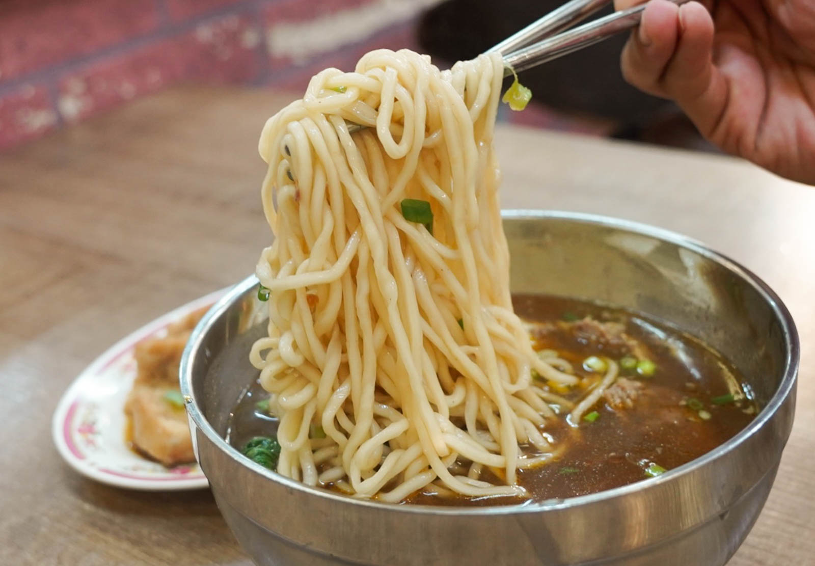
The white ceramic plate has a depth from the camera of 0.516 m.
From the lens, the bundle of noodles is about 0.408 m away.
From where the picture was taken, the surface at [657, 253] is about 0.458 m away.
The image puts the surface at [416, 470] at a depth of 0.400 m.
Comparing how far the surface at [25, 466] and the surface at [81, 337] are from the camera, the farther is the surface at [81, 337].
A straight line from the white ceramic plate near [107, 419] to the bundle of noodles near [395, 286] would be 0.166 m long.
